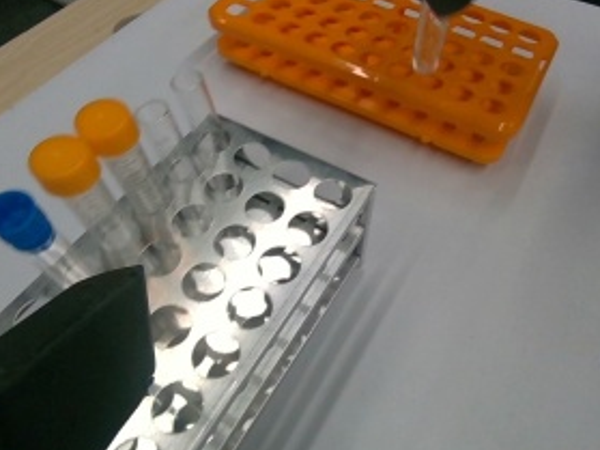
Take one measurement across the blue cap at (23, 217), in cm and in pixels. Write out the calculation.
Physical size: about 1.5 cm
Opposite edges: (2, 238), (36, 205)
Size in pixels = sqrt((36 - 2)^2 + (238 - 205)^2) = 47 px
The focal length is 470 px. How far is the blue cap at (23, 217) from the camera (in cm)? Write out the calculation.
Depth = focal length * physical size / size in pixels = 470 * 1.5 / 47 = 15.0 cm
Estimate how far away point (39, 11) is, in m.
1.522
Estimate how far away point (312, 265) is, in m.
0.205
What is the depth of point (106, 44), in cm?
39.5
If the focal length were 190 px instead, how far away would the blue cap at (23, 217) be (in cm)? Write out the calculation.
Depth = focal length * physical size / size in pixels = 190 * 1.5 / 47 = 6.1 cm
